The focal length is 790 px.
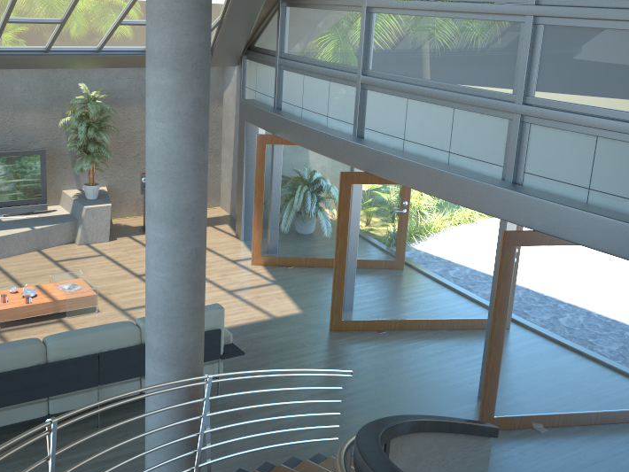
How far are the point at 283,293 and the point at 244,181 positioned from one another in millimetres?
2568

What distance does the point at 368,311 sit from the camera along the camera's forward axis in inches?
378

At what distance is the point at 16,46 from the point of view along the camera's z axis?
10.6 meters

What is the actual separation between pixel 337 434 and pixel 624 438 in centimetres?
272

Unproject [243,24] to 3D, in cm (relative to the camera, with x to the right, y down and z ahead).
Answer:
(-105, -314, 1150)

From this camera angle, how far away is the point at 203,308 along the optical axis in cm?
498

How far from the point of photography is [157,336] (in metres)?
4.89

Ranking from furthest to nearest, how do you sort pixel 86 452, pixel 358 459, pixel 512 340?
1. pixel 512 340
2. pixel 86 452
3. pixel 358 459

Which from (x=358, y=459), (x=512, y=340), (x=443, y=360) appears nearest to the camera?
(x=358, y=459)

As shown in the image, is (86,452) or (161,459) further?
(86,452)

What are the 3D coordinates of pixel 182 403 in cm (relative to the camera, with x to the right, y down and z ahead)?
(-79, 101, 472)

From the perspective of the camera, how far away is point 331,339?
30.7ft

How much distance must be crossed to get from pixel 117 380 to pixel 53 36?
558 cm

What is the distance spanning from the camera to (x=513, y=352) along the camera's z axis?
24.4 ft

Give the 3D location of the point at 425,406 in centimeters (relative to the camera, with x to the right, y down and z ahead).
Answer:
(110, 170, 800)

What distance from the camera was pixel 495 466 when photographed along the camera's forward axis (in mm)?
7060

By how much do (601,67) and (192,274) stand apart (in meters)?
4.00

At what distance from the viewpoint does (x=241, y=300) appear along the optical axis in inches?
407

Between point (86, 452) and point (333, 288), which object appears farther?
point (333, 288)

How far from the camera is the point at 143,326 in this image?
721 centimetres

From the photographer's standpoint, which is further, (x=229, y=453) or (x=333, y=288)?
(x=333, y=288)

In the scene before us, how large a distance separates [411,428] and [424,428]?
302 mm

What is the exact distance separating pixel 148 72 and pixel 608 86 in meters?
4.04
